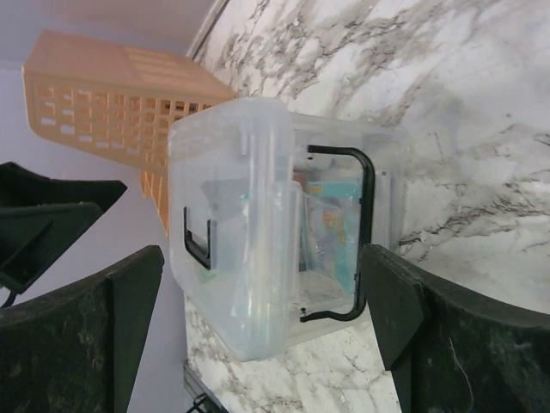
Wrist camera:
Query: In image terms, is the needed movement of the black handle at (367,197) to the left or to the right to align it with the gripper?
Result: left
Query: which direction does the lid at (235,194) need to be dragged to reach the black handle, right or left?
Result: right
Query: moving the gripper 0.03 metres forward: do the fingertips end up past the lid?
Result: no
